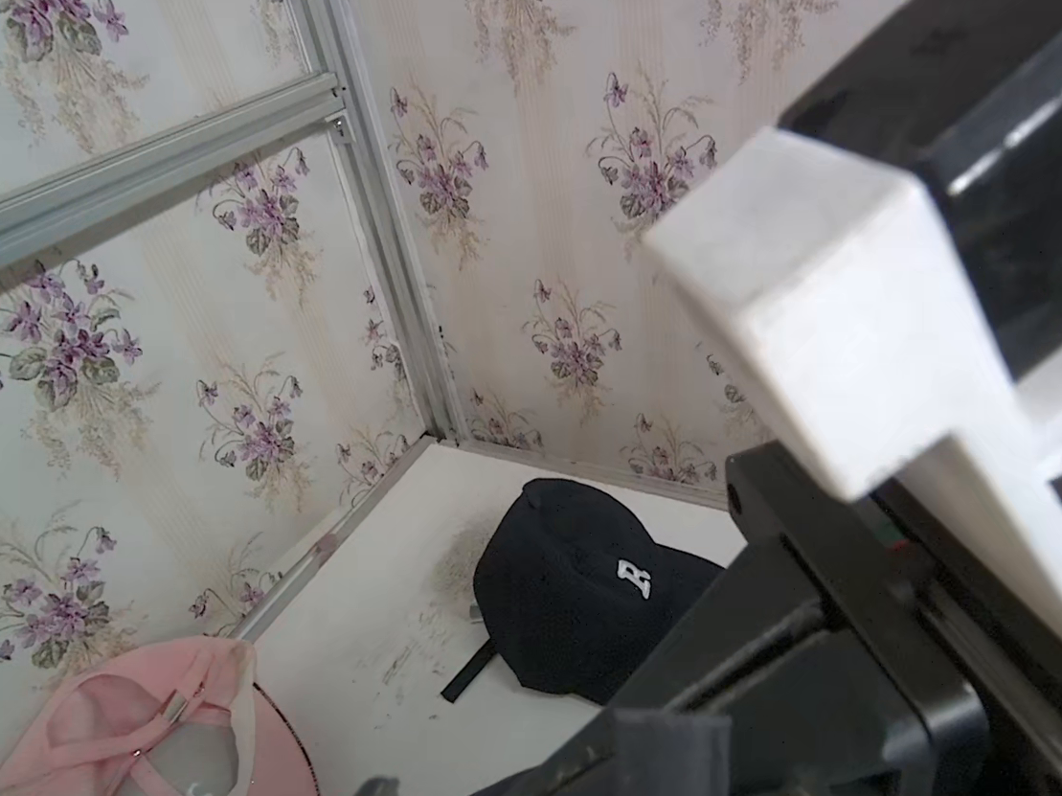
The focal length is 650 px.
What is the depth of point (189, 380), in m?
0.59
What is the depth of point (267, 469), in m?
0.69
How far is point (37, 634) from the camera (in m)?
0.51
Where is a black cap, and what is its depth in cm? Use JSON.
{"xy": [586, 593], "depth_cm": 51.4}
